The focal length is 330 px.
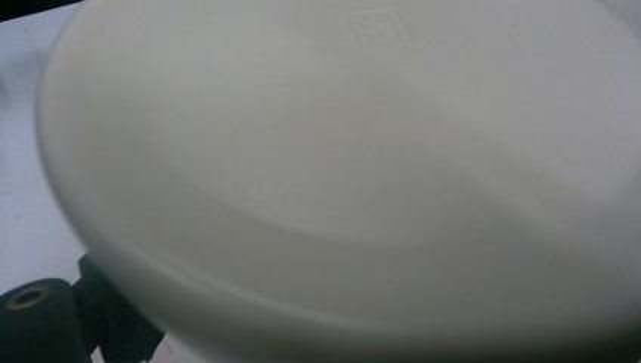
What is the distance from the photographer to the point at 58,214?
19.7 centimetres

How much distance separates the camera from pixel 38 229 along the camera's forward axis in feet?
0.627

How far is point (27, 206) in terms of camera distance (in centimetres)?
20.1

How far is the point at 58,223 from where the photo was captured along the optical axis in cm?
19.4

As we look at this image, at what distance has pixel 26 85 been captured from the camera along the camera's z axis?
0.272 meters
